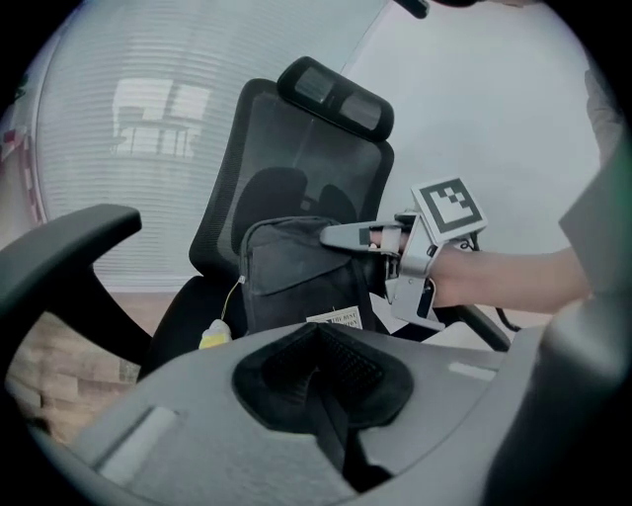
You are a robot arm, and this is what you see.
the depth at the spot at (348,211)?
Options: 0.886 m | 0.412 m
0.412 m

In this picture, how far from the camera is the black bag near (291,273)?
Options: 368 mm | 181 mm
181 mm

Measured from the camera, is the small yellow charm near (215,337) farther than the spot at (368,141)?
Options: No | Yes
No

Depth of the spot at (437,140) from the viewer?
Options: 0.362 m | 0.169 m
0.362 m

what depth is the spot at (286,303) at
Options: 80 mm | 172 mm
172 mm

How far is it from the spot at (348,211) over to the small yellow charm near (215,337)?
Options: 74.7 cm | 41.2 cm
41.2 cm

